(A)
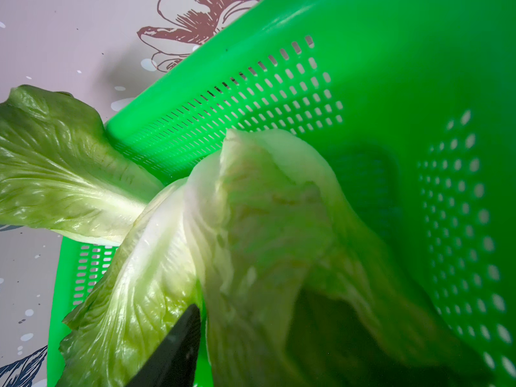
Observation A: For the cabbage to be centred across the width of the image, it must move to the right.
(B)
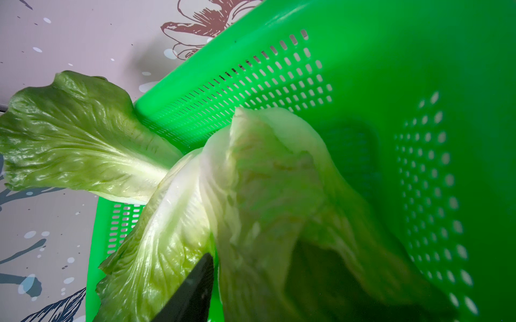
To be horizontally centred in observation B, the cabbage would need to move right.
